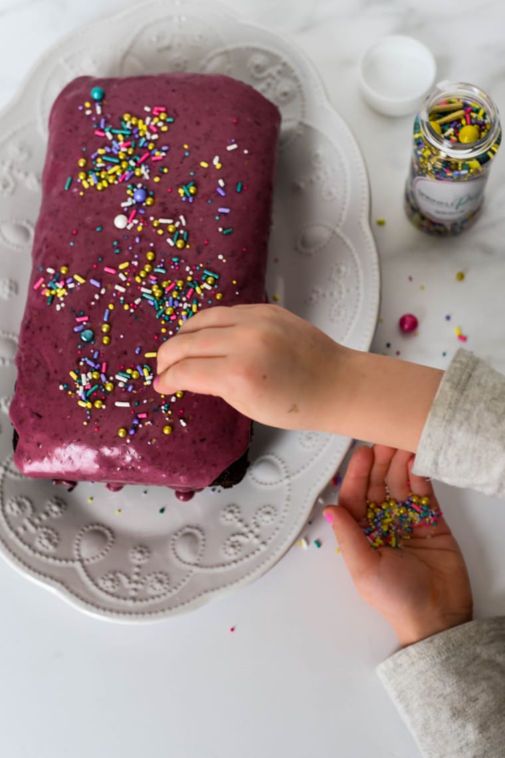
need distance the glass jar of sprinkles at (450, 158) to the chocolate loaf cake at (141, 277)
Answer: 17.2 cm
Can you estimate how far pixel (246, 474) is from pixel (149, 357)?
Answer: 8.9 cm
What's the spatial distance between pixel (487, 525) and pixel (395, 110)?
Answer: 24.8 cm
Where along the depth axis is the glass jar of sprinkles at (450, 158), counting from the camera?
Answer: 54.8 cm
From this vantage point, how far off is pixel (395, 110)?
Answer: 63.2 cm
